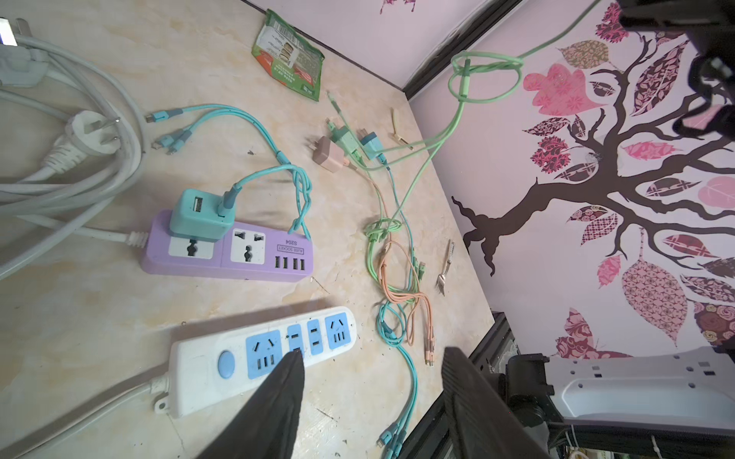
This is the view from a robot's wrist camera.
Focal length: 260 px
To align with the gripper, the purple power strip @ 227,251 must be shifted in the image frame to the right.
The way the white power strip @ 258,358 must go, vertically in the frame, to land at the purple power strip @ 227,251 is up.
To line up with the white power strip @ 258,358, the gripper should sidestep left.
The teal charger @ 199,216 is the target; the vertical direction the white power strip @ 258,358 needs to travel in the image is up.
